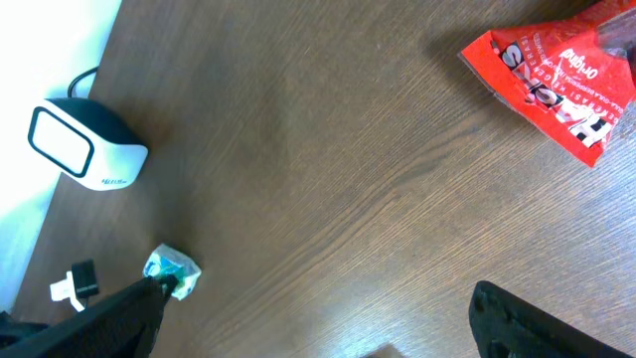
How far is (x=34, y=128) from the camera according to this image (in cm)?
41.4

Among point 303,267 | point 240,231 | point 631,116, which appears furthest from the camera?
point 240,231

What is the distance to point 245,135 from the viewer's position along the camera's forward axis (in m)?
0.379

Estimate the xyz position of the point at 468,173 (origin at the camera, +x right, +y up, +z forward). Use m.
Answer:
(0.136, 0.004, 0.285)

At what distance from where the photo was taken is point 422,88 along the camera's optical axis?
286 millimetres

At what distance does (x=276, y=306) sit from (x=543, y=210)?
12.49 inches

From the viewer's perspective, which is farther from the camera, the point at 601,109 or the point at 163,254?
the point at 163,254

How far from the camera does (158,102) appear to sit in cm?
42.9

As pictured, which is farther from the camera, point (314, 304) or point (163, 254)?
point (163, 254)

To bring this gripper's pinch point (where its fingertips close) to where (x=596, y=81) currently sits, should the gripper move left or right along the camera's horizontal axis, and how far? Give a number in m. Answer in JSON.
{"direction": "right", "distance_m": 0.181}

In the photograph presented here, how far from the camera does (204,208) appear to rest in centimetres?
43.6

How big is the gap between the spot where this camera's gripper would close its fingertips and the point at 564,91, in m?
0.221

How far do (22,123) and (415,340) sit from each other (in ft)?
1.956

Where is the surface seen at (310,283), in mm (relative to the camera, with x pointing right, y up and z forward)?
(-5, -127, 387)

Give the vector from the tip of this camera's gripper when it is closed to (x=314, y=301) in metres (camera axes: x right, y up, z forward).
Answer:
(0.000, -0.115, 0.296)

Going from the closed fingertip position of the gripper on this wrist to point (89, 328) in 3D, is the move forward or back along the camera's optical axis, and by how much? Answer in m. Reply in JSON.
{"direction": "back", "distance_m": 0.029}

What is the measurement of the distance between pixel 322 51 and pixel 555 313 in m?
0.320

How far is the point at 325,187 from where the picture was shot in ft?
1.147

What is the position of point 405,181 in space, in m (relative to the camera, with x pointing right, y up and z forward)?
(0.088, -0.003, 0.311)

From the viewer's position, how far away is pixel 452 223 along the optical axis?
30.1 centimetres

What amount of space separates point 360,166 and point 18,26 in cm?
41.8

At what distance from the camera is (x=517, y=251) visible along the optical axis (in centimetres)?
28.2

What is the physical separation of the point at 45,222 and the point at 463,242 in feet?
2.479

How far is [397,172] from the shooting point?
1.024 feet

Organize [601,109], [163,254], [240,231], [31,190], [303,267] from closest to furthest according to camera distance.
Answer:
[601,109] < [303,267] < [240,231] < [163,254] < [31,190]

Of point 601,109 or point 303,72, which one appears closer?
point 601,109

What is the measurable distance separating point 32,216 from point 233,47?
567 millimetres
